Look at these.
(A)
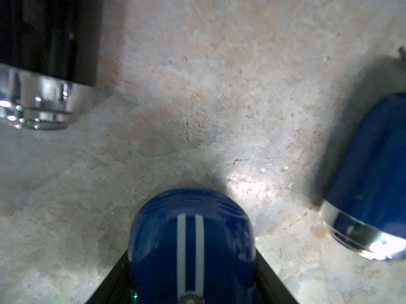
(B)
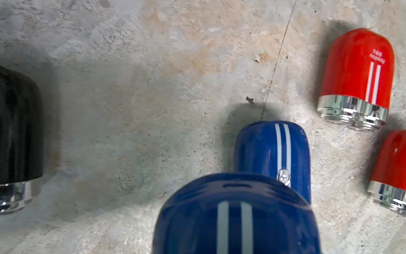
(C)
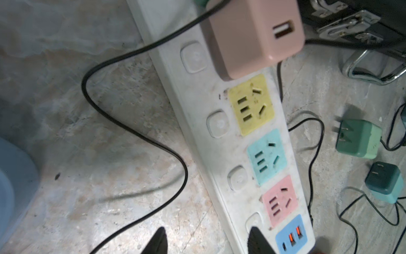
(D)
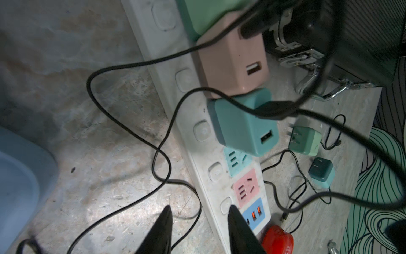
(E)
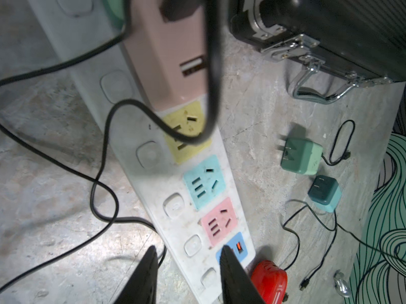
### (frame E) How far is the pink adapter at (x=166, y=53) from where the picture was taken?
About 2.6 inches from the camera.

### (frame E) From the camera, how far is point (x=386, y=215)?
20.0 inches from the camera.

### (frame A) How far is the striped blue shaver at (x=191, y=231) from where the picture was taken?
I'd say 2.4 inches.

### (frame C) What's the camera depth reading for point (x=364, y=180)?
The depth is 10.2 inches.

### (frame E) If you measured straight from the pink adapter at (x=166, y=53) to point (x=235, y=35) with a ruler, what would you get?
About 4.8 inches apart.

